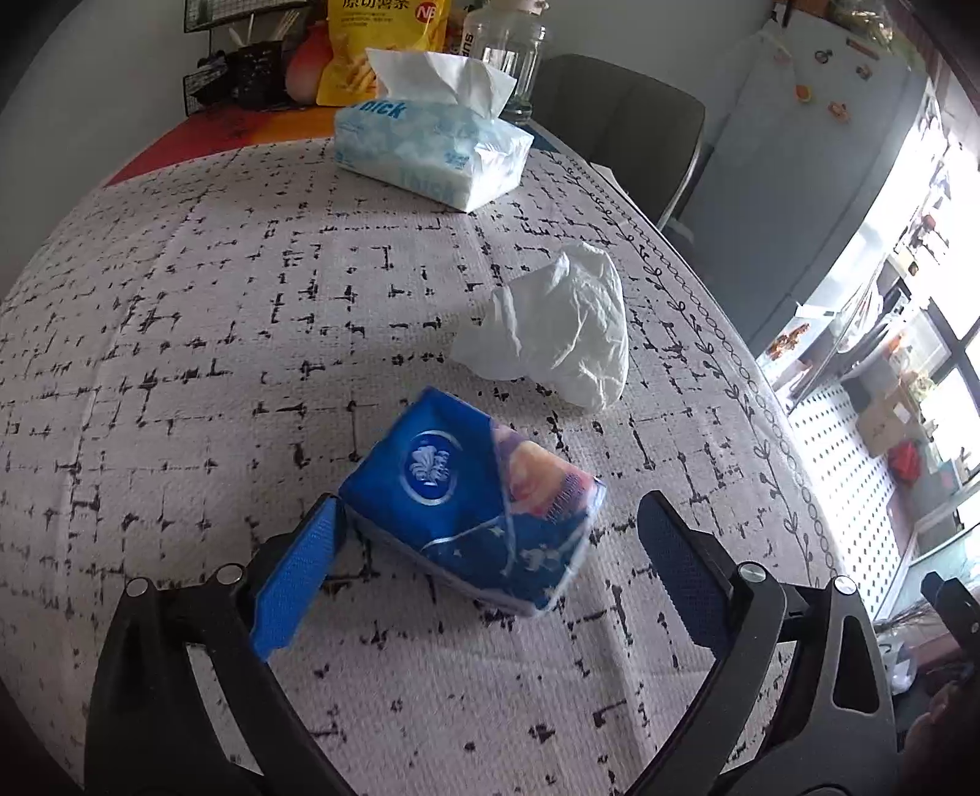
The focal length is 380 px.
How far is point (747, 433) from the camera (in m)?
0.19
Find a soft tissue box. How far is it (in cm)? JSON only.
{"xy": [432, 156], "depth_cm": 22.4}
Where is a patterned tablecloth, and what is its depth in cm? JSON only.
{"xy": [185, 343], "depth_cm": 14.0}
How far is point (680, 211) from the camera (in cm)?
107.0
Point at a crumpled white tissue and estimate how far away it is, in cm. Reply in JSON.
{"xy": [561, 332], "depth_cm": 13.7}
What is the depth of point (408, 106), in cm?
22.2
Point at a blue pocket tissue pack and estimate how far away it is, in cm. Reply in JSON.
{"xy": [475, 498], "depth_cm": 11.1}
